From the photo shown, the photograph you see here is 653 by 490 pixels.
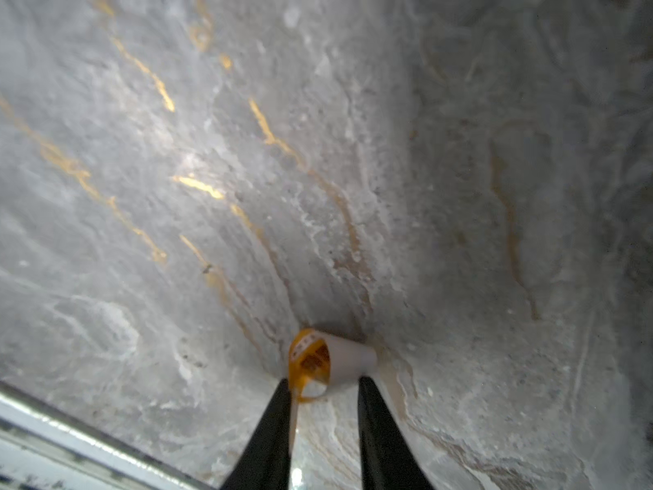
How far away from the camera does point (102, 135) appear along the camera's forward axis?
2.52 inches

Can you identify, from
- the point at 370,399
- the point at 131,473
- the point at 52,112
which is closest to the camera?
the point at 52,112

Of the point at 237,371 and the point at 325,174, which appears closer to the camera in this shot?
the point at 325,174

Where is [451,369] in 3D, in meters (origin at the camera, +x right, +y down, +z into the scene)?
(0.049, 0.045, 0.107)

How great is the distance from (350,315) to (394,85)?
0.064 metres

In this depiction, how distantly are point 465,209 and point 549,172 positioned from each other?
2.5cm

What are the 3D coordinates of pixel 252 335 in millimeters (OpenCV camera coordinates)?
(-25, 28, 92)

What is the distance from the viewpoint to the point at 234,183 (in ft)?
0.234

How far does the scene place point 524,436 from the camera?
5.15 inches

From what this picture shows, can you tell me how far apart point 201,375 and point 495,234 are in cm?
10.7

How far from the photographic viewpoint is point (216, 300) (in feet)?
0.280

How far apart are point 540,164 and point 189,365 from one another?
12.4 centimetres

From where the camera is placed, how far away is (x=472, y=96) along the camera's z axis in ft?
0.221

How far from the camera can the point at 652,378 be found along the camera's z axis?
122 mm

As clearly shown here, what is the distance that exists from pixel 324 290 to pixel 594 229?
88mm

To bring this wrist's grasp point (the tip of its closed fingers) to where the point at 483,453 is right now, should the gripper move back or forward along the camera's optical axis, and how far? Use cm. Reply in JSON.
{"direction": "forward", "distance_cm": 3.8}

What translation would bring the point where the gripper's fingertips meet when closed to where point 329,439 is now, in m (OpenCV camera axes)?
(0.000, 0.029, 0.023)

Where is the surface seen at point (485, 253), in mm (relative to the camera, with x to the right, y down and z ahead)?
(51, 2, 87)

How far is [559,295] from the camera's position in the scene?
97 mm

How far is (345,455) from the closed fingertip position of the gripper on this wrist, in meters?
0.049

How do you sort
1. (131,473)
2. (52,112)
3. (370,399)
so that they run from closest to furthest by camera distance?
(52,112) < (370,399) < (131,473)

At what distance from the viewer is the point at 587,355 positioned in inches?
4.38

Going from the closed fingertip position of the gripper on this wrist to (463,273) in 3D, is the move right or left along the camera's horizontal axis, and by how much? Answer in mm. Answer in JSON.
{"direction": "right", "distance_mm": 43}

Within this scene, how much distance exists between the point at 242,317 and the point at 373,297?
0.043m

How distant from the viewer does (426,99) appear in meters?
0.067

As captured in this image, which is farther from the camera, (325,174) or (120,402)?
(120,402)

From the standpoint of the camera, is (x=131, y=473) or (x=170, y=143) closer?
(x=170, y=143)
